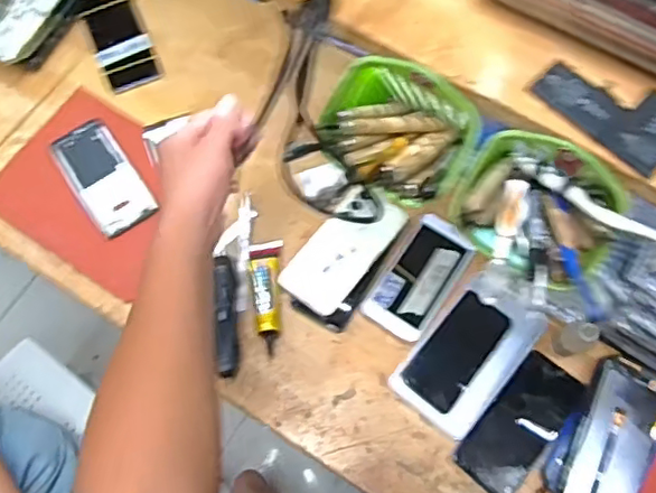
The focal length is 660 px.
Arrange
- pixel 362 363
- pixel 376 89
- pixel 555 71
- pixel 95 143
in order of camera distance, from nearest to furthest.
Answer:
pixel 555 71
pixel 376 89
pixel 362 363
pixel 95 143

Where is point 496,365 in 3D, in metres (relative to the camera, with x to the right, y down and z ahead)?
(0.194, 0.137, 0.760)

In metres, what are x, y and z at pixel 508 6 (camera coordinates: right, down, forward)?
(0.122, -0.163, 0.447)

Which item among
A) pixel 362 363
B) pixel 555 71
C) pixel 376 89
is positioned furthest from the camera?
pixel 362 363

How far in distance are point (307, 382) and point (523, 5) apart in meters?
0.470

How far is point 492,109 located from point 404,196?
84mm

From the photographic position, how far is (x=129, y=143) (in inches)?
33.34

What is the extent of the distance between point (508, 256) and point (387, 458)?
14.36 inches

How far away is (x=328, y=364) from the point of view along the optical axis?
761 millimetres

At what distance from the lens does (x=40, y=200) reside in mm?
822

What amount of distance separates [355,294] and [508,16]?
409 mm

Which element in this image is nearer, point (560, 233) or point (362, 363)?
point (560, 233)

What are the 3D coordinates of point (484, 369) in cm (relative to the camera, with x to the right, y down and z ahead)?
(18.0, 14.2, 76.1)

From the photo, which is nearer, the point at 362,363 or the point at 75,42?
the point at 362,363

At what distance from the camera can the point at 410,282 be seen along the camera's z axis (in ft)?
2.584

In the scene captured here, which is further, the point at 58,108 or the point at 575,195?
the point at 58,108

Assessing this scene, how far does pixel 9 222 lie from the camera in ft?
2.699

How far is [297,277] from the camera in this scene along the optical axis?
78.6 centimetres

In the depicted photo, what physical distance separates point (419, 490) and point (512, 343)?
19.7cm

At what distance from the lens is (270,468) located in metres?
1.358

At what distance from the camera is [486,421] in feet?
2.418

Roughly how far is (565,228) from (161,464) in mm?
308

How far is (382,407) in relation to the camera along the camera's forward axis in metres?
0.749
